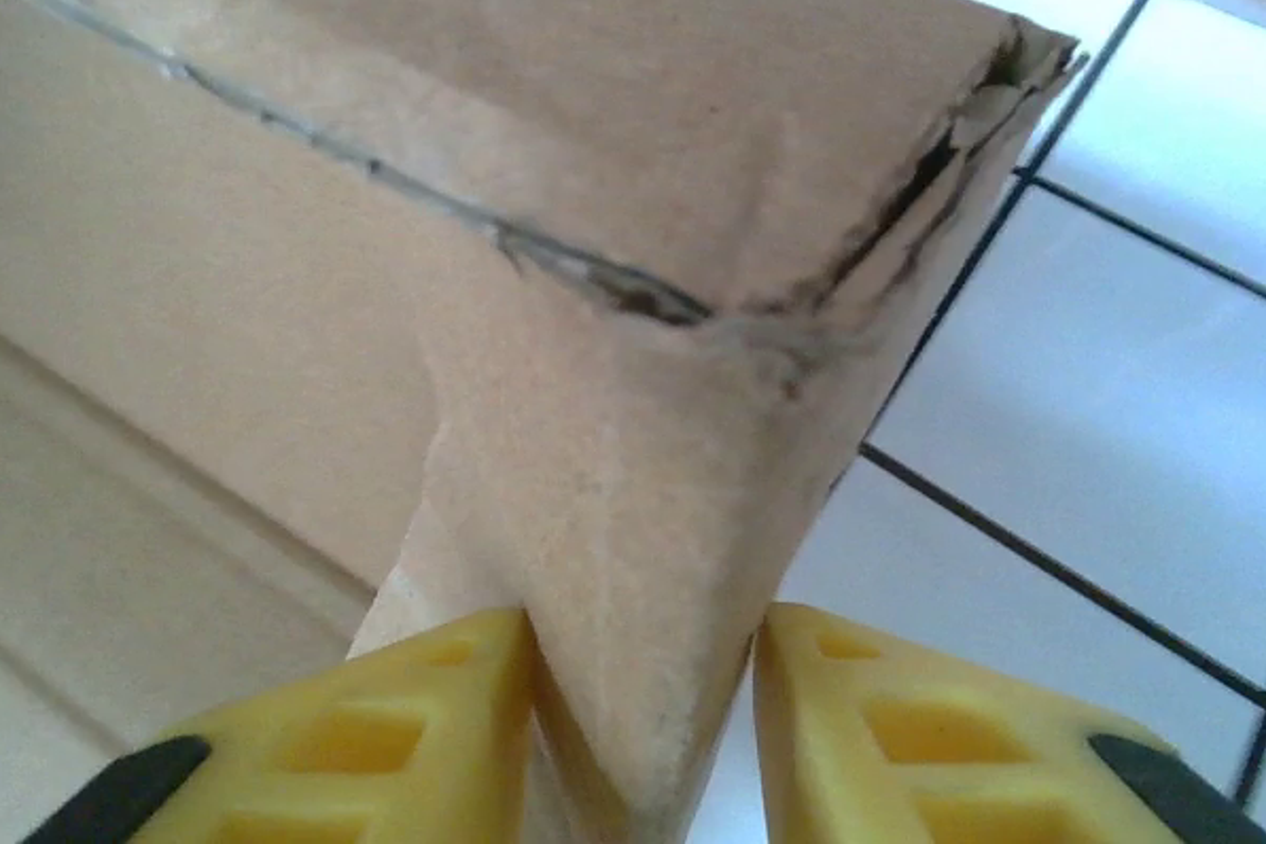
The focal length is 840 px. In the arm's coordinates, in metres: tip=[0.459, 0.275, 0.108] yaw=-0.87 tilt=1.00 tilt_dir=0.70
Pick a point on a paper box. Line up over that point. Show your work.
Paper box: pixel (584, 145)
Where the gripper would land: (643, 653)
Gap right in the picture ≈ -0.004 m
Gap up in the picture ≈ 0.028 m
Picture right, in the arm's axes = (cos(yaw), sin(yaw)) = (cos(-0.87), sin(-0.87)) = (0.645, -0.764)
Picture up, in the arm's axes = (-sin(yaw), cos(yaw)) = (0.764, 0.645)
Move = gap right * picture right + gap up * picture up = -0.004 * (0.645, -0.764) + 0.028 * (0.764, 0.645) = (0.019, 0.021) m
Target = tip + move = (0.459, 0.275) + (0.019, 0.021) = (0.478, 0.296) m
Length of the move = sqrt(0.019^2 + 0.021^2) = 0.028 m
Lined up before the move (within 0.02 m)? 0.028 >= 0.02, so no
